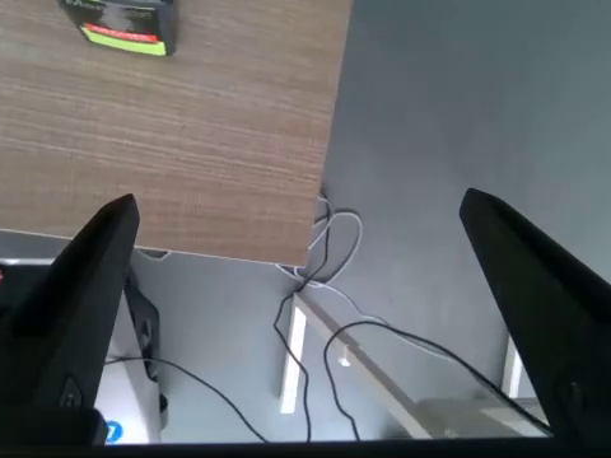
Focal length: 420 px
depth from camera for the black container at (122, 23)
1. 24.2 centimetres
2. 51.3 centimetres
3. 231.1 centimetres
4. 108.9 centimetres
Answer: 1.
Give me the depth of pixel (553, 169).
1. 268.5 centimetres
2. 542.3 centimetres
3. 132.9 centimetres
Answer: 3.
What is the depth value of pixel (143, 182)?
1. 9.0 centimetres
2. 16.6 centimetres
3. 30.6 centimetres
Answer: 3.
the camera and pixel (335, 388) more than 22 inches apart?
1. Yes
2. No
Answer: 1.
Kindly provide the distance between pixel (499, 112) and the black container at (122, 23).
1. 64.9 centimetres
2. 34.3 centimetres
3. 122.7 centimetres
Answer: 3.
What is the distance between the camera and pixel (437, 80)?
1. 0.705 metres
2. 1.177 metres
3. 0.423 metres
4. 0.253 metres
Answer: 2.
